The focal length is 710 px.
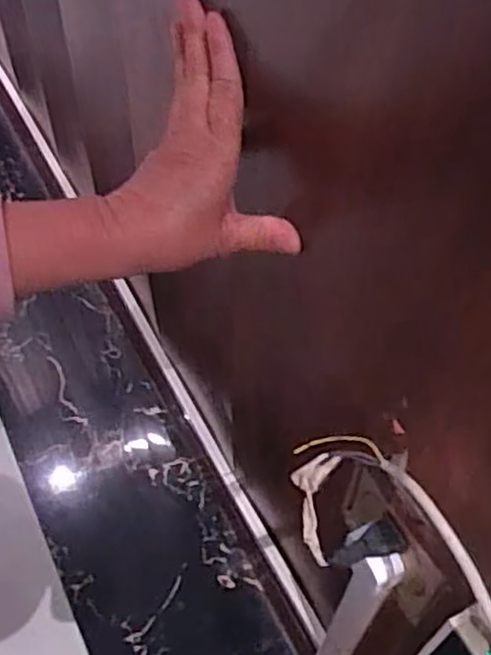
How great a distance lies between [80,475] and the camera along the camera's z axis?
0.874 metres

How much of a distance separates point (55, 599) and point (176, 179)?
1.851 feet

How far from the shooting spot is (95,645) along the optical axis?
745mm

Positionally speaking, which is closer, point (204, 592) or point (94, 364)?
point (204, 592)

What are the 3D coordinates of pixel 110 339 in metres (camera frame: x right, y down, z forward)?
(-0.194, 0.020, 1.001)

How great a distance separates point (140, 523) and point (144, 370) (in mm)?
219

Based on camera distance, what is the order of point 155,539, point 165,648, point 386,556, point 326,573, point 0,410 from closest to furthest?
point 386,556 → point 326,573 → point 165,648 → point 155,539 → point 0,410

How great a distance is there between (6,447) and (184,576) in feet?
0.954

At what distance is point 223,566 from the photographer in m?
0.798

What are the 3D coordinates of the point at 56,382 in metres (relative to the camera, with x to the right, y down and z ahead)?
(-0.259, 0.078, 0.953)

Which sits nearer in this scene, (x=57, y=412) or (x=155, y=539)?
(x=155, y=539)

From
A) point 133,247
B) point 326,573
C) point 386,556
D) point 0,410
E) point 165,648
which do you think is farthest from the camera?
point 0,410

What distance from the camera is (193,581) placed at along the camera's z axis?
791 mm

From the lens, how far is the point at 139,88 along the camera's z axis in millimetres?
1256

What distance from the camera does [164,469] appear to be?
0.876m

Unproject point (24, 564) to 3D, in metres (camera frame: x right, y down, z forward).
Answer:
(-0.258, 0.277, 0.803)

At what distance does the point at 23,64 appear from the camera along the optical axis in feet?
5.025

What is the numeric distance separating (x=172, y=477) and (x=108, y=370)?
0.189 meters

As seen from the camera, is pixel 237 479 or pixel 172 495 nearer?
pixel 237 479

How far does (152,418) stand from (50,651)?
11.82 inches

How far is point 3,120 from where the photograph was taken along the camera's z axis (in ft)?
4.721

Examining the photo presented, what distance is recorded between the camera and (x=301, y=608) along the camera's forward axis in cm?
68.4

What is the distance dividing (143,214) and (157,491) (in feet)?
1.751
